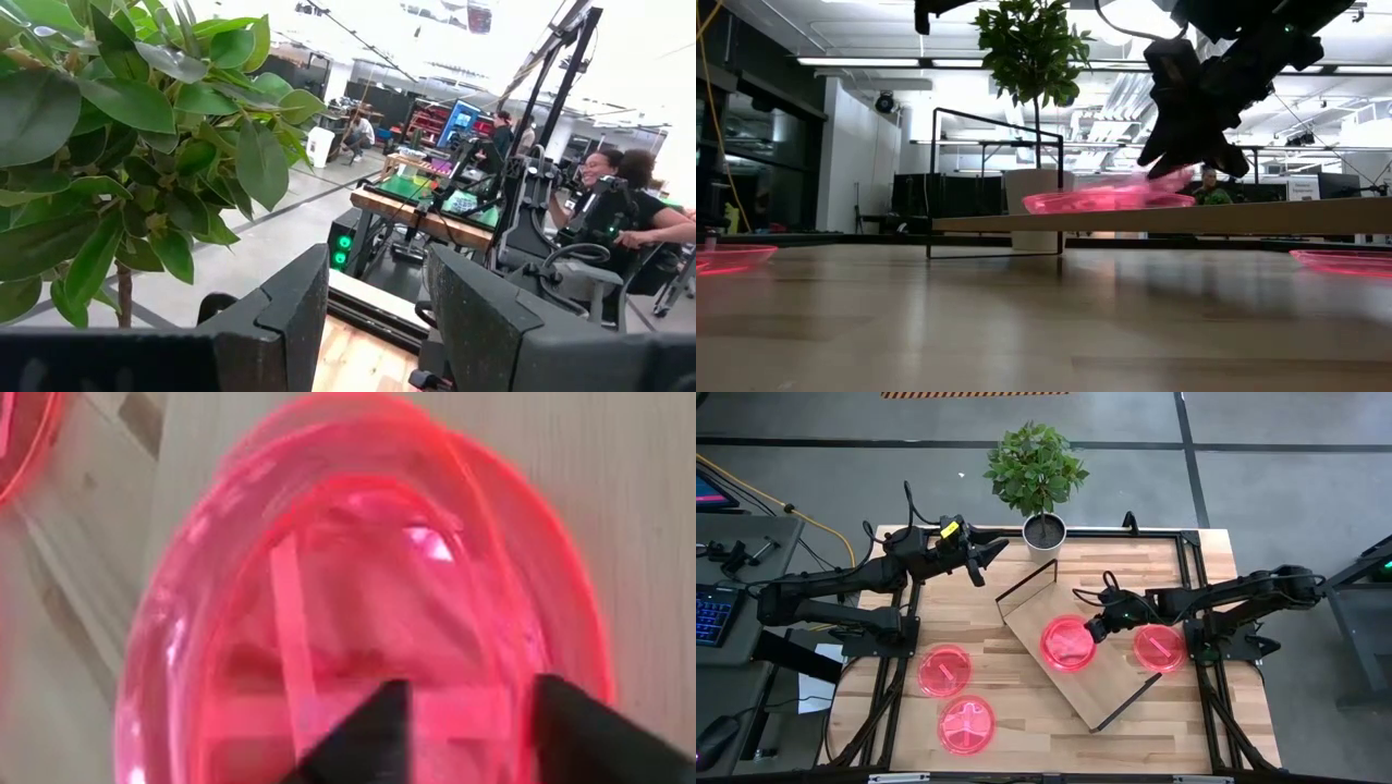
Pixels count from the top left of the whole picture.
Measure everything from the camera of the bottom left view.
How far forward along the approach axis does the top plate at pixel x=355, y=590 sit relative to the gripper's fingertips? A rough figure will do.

Around 0.07 m forward.

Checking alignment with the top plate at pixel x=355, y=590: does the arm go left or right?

Left, judging by the image.

